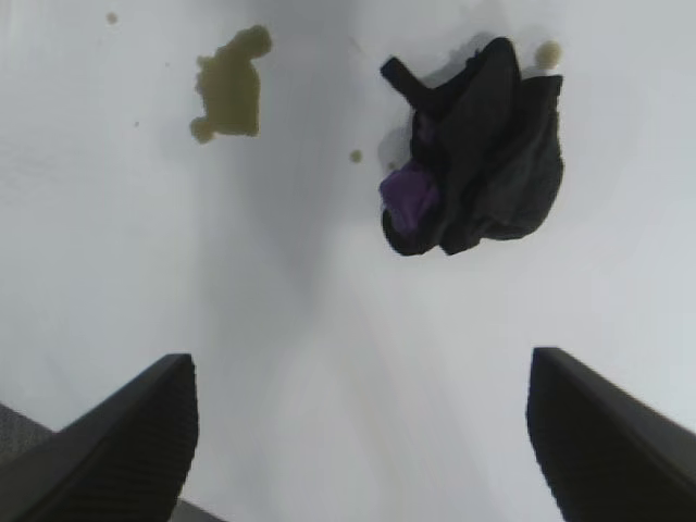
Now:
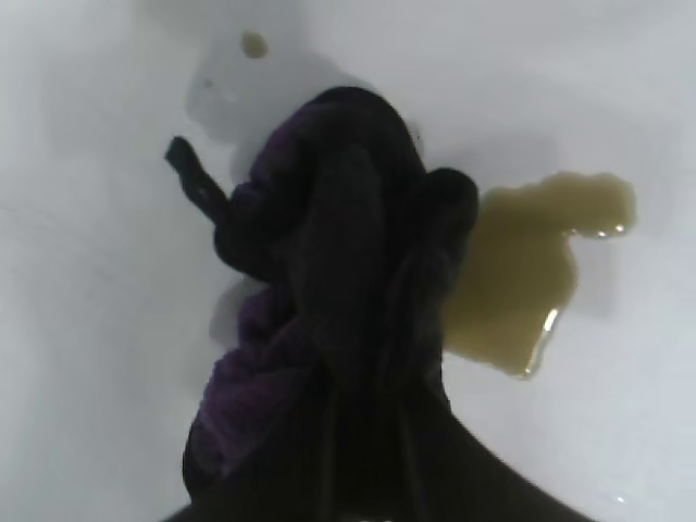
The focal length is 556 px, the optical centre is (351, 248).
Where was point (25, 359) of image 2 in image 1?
[45, 213]
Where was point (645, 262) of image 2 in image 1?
[276, 61]
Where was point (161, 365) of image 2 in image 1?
[103, 194]
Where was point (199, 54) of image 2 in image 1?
[83, 34]
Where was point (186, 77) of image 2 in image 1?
[80, 46]
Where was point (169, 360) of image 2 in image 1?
[105, 190]
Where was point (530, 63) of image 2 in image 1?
out of view
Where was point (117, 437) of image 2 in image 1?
[93, 238]
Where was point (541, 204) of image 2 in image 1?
[232, 51]
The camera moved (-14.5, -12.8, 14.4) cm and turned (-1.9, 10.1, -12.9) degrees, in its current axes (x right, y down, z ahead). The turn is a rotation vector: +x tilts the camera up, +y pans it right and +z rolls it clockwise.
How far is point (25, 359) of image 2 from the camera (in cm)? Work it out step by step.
Same point in image 1: (45, 213)
Lens distortion: small
Corrected for the turn = (45, 213) rotated by (1.9, -10.1, 12.9) degrees = (-78, 101)
Parallax in y = 101 − 359 = -258 px
Pixels from centre = 101 − 248 = -147 px
Depth = (focal length × move down − pixels from centre × move ahead) ÷ parallax = (556 × (-12.8) − (-147) × 14.4) ÷ (-258) = (-7116.8 − (-2116.8)) ÷ (-258) = -5000 ÷ (-258) = 19.4 cm
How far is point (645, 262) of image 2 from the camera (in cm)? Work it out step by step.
Same point in image 1: (276, 61)
Lens distortion: small
Corrected for the turn = (276, 61) rotated by (1.9, -10.1, 12.9) degrees = (221, 10)
Parallax in x = 221 − 645 = -424 px
Pixels from centre = 221 − 351 = -130 px
Depth = (focal length × move right − pixels from centre × move ahead) ÷ parallax = (556 × (-14.5) − (-130) × 14.4) ÷ (-424) = (-8062 − (-1872)) ÷ (-424) = -6190 ÷ (-424) = 14.6 cm
